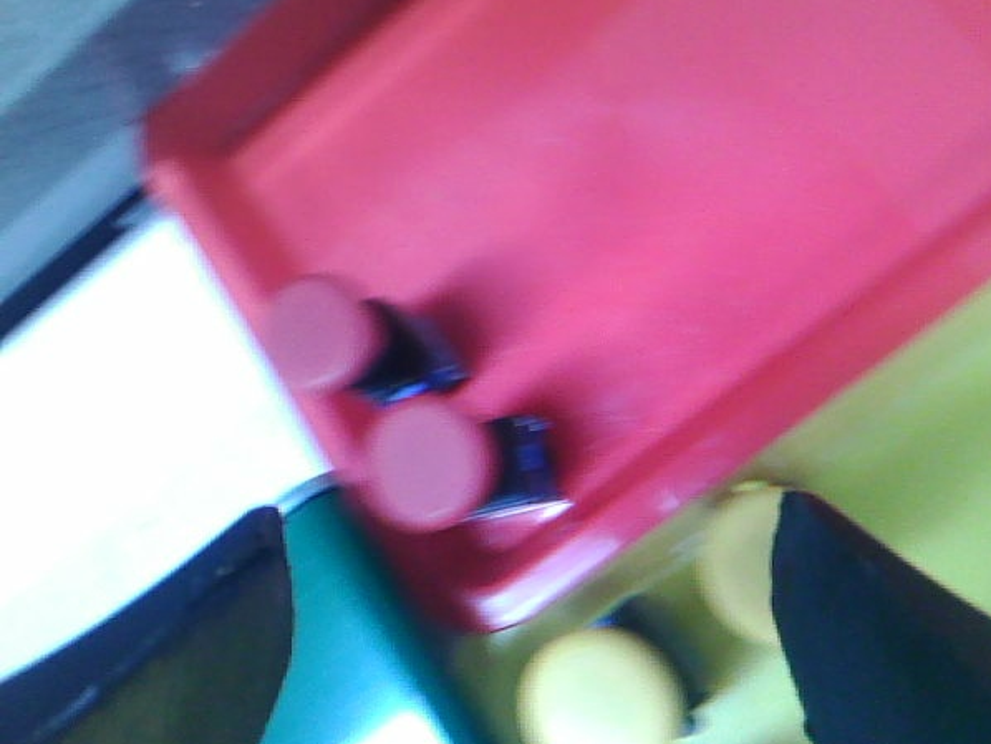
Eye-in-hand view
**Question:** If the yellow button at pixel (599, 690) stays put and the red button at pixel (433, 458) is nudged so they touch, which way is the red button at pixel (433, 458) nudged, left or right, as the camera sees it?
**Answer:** Right.

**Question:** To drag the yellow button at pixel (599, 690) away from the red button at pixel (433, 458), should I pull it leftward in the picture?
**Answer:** No.

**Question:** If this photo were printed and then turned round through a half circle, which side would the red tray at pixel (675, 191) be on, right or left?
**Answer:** Left.

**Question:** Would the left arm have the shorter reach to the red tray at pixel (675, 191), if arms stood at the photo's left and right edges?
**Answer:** No.

